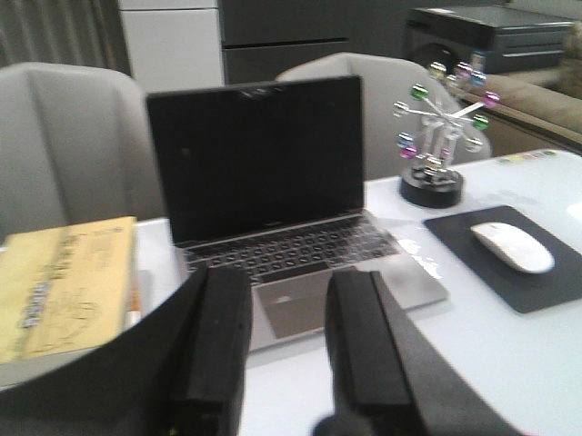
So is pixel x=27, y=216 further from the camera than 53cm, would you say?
yes
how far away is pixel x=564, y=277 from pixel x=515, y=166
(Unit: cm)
approx. 33.0cm
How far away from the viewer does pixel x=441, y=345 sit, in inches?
approx. 18.8in
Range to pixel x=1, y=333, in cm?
approx. 40.5cm
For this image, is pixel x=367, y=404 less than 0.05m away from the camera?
no
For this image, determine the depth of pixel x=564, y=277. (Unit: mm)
approx. 572mm
